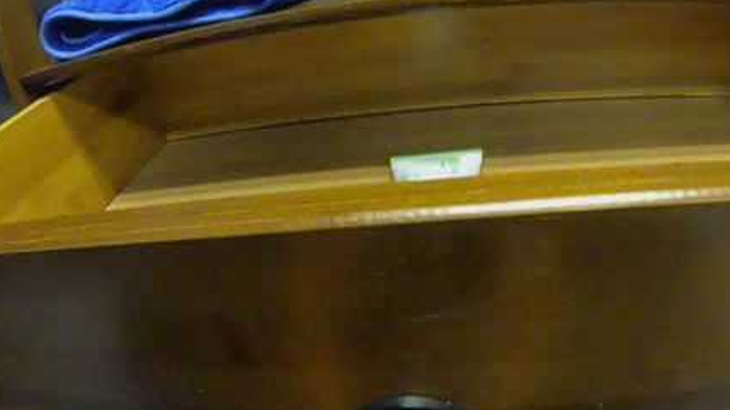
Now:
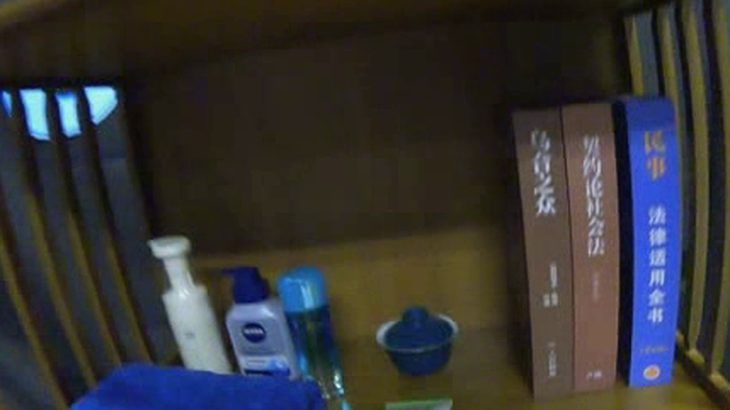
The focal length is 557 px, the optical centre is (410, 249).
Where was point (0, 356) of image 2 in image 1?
hidden
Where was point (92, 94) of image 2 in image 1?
out of view
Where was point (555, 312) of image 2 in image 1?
out of view
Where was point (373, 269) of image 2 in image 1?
out of view
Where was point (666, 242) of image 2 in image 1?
out of view
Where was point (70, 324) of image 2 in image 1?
out of view
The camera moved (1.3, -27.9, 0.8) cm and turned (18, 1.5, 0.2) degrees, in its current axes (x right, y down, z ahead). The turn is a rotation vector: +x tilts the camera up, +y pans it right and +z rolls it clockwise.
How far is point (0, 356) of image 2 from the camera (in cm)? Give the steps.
Match in image 1: hidden, so can't triangulate
Estimated depth ≈ 100.3 cm
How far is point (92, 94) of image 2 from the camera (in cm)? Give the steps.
Match in image 1: out of view, so can't triangulate
Estimated depth ≈ 49.5 cm
